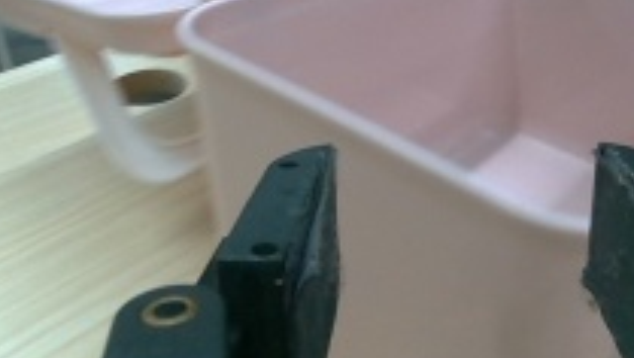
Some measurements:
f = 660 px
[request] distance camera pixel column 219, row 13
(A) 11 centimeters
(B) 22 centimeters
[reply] (B)
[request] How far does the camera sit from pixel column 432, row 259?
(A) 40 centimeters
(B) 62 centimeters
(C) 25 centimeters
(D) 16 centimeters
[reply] (D)
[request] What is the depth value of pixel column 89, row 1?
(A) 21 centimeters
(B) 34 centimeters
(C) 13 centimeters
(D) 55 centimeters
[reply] (B)
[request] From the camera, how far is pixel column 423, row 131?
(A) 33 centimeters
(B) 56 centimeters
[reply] (A)
